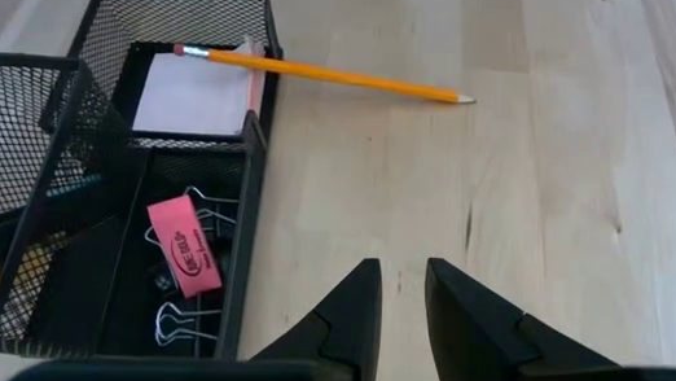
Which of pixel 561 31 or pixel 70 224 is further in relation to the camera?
pixel 561 31

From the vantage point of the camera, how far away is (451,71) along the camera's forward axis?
0.288 meters

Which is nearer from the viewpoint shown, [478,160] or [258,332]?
[258,332]

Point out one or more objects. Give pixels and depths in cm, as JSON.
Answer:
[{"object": "wooden counter", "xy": [558, 165], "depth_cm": 25.3}]

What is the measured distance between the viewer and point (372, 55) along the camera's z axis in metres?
0.294

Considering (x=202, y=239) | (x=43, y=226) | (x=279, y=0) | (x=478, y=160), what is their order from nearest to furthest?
(x=43, y=226)
(x=202, y=239)
(x=478, y=160)
(x=279, y=0)

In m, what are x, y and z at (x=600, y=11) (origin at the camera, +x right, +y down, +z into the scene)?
(0.201, -0.138, 0.316)

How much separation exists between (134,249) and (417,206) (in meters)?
0.156

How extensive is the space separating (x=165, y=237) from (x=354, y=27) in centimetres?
20.0

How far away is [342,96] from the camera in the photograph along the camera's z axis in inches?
10.91

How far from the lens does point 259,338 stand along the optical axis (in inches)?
8.11

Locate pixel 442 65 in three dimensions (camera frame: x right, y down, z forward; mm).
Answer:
(72, -86, 290)

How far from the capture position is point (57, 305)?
212mm

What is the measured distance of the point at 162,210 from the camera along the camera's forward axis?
0.193 metres

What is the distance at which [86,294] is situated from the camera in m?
0.214

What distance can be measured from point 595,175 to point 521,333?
0.225 meters

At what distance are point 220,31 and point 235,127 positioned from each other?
0.233 ft

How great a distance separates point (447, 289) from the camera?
0.084 metres
